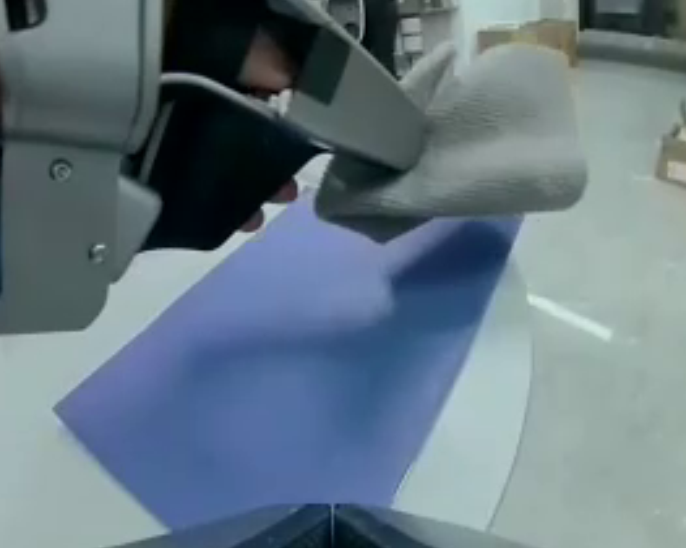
Please compute the straight-line distance between the surface at [661, 58] and the surface at [285, 3].
Approximately 5006 mm.

I want to know how far the surface at [585, 468] is from the surface at [183, 228].
Approximately 853 mm.

What depth would a depth sensor at the camera report for the surface at [285, 3]?
Approximately 109 mm.

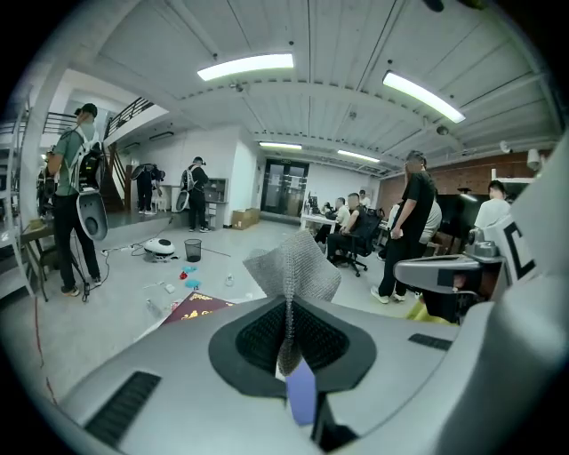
Please compute the straight-line distance between the surface at [237, 159] and the surface at [308, 133].
Approximately 1966 mm.

I want to know how far the surface at [372, 293] is from the surface at [196, 169].
Approximately 3696 mm.

What depth would a depth sensor at the camera report for the surface at [308, 133]?
Approximately 3060 mm.

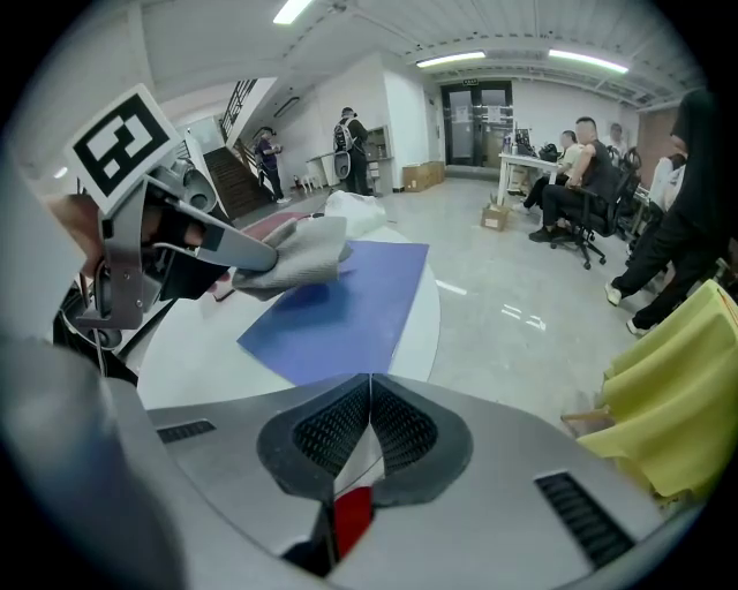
Please compute the straight-line distance between the surface at [283, 135] and the surface at [355, 126].
Approximately 3552 mm.

I want to know how far the surface at [429, 187] is from the surface at [315, 184].
Approximately 2694 mm.

What depth would a depth sensor at the camera report for the surface at [464, 146]?
Approximately 3382 mm.

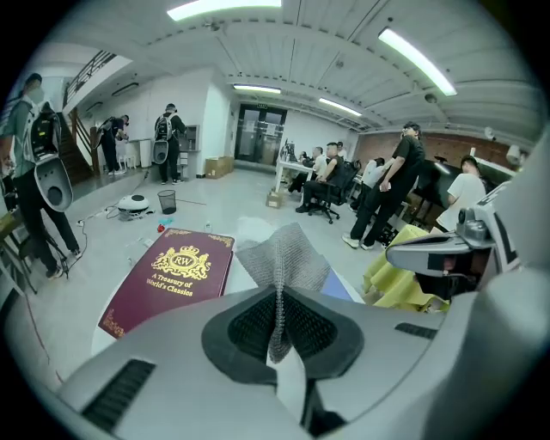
Please compute the straight-line distance between the surface at [287, 238] and the surface at [296, 324].
Approximately 75 mm.

I want to know how far the surface at [347, 259] is from the surface at [213, 175].
Approximately 3263 mm.

What depth would a depth sensor at the camera report for the surface at [300, 168]?
Approximately 1920 mm.

